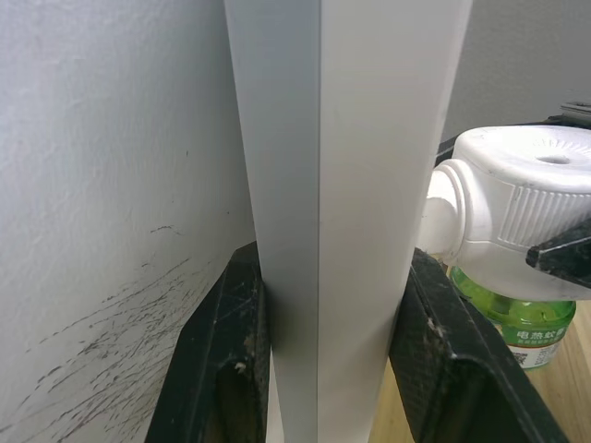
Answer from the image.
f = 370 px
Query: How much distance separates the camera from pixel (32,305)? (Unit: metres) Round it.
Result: 0.07 m
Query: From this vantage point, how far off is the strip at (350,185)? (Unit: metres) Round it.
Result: 0.06 m
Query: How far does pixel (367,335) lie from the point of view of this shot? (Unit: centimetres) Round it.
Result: 7 cm
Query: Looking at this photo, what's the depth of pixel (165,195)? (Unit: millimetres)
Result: 91 mm
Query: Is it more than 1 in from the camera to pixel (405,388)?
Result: Yes
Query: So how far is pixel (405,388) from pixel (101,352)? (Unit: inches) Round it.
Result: 3 in
